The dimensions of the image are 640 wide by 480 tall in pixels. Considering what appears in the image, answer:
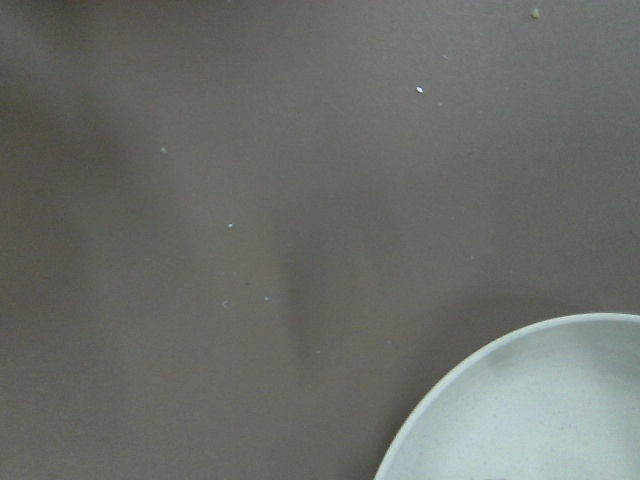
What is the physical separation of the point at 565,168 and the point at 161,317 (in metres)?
0.195

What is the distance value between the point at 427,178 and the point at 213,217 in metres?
0.098

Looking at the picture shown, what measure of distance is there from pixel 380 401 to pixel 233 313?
2.92 inches

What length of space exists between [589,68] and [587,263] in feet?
0.310

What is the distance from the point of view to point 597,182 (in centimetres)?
21.8

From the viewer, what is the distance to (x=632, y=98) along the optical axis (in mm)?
223

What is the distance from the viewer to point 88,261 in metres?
0.201

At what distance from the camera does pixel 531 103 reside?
0.721ft

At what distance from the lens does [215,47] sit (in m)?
0.214

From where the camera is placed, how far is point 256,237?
206 mm

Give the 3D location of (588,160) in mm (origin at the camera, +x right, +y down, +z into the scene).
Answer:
(126, -39, 218)

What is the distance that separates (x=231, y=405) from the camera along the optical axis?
0.197 m

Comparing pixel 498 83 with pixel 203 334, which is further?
pixel 498 83

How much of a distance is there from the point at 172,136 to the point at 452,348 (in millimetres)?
156

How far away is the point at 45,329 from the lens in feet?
0.645

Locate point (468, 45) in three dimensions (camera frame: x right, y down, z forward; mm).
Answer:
(70, -94, 221)

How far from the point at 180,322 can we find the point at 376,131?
0.122 meters

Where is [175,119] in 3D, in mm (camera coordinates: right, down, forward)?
(-65, -56, 210)

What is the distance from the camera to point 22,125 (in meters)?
0.206
